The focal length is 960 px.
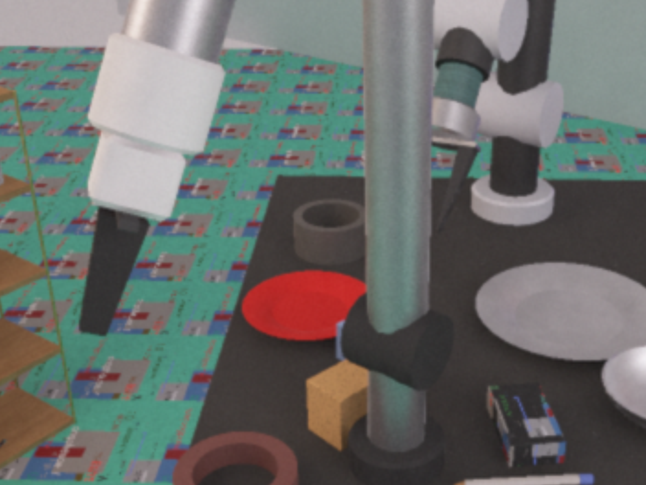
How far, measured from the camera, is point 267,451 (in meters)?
0.882

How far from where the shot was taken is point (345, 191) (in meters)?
1.448

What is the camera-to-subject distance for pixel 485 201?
1333 mm

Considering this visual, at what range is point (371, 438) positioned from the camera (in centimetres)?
86.4

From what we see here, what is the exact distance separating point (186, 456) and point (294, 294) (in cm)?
33.3

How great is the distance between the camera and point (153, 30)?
498 millimetres

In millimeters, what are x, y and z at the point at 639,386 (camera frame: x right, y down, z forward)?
(329, 150, 975)

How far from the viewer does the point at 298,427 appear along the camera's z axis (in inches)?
37.30

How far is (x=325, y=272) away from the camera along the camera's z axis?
47.10 inches

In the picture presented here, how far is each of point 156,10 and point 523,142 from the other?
2.865ft

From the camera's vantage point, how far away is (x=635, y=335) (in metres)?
1.053

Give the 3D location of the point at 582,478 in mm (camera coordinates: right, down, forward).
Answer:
(235, 213, 851)
